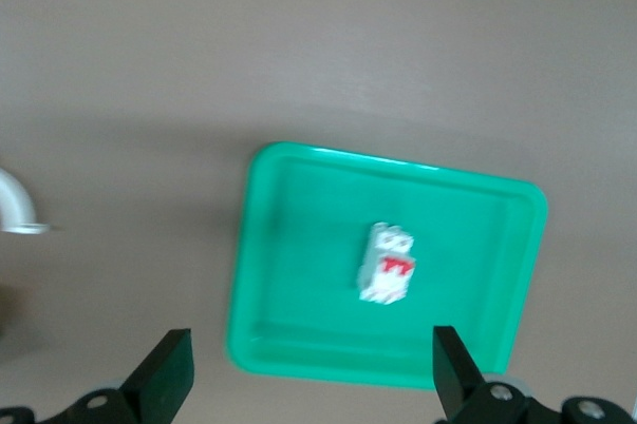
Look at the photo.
(1) To nudge the white curved clip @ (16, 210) with the gripper, which way should the gripper head, left or right, from the camera's view?
Solution: left
(2) After mirroring the image left-to-right, is the white curved clip on the left or right side?
Solution: right
